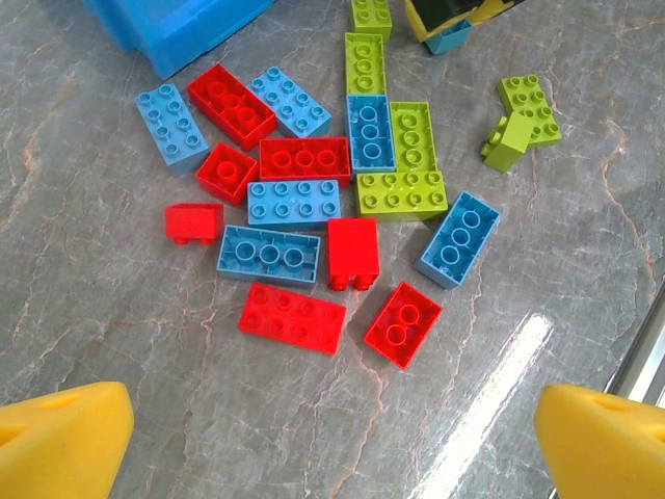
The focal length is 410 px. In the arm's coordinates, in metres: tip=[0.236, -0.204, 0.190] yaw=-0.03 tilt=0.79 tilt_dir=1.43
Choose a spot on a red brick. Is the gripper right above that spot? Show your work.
Red brick: at (402, 324)
Going straight down, the gripper lands at: (304, 395)
Error right in the image ≈ 0.063 m
Error up in the image ≈ 0.044 m
Image right, in the arm's axes = (cos(yaw), sin(yaw)) = (cos(-0.03), sin(-0.03)) = (1.000, -0.030)
Image up, in the arm's axes = (-sin(yaw), cos(yaw)) = (0.030, 1.000)
Move = error right × image right + error up × image up = 0.063 × (1.000, -0.030) + 0.044 × (0.030, 1.000) = (0.064, 0.042) m
Goal = tip + move = (0.236, -0.204) + (0.064, 0.042) = (0.300, -0.162) m
Length of the move = √(0.064² + 0.042²) = 0.077 m
Lined up (within 0.02 m)? 0.077 ≥ 0.02, so no
